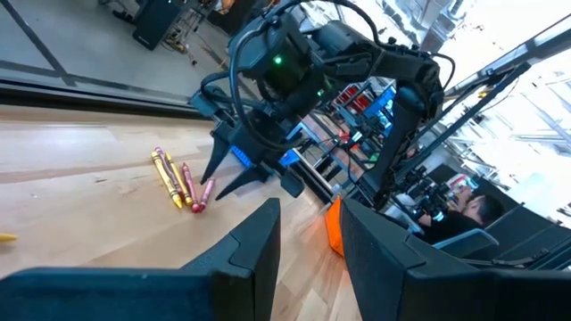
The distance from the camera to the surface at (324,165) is 195.9 centimetres.
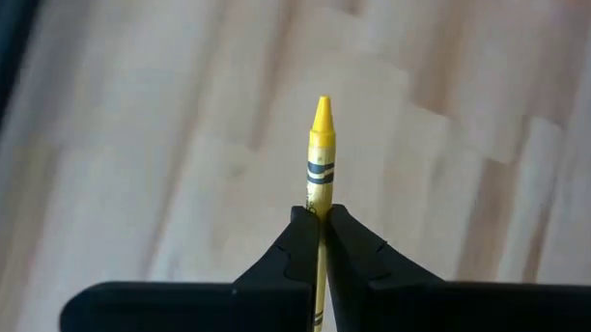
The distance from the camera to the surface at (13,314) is 17.0 centimetres.
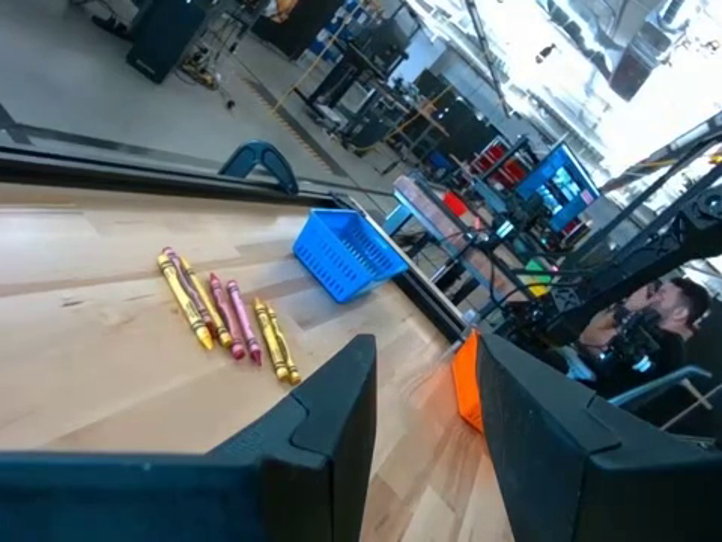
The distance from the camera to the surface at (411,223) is 206.7 centimetres.
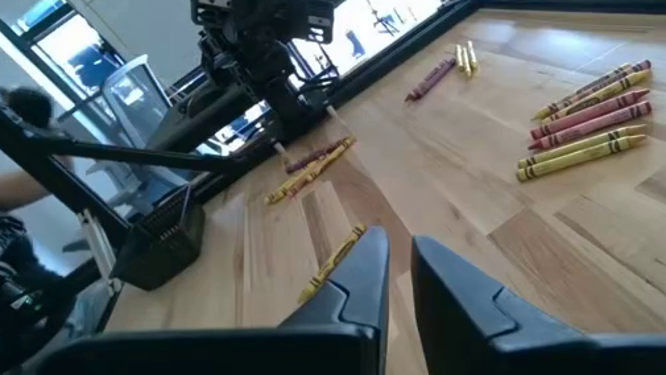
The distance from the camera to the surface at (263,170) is 71.9 centimetres.
